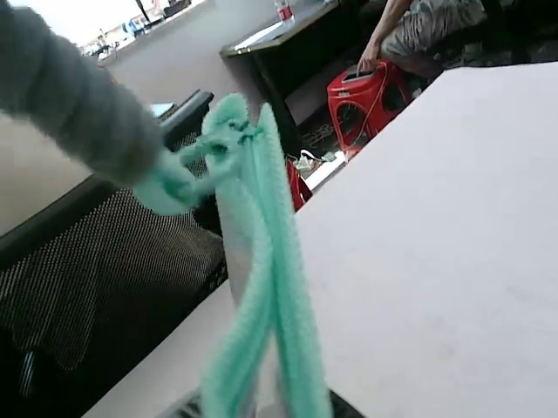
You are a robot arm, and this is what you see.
Which would the camera see as farther away: the spot at pixel <472, 154> or the spot at pixel <330, 376>?
=> The spot at pixel <472, 154>
What distance separates the spot at pixel <409, 192> from the camera?
=> Roughly 0.263 meters
Give me the range from the camera to the spot at pixel <479, 158>.
=> Roughly 0.259 meters
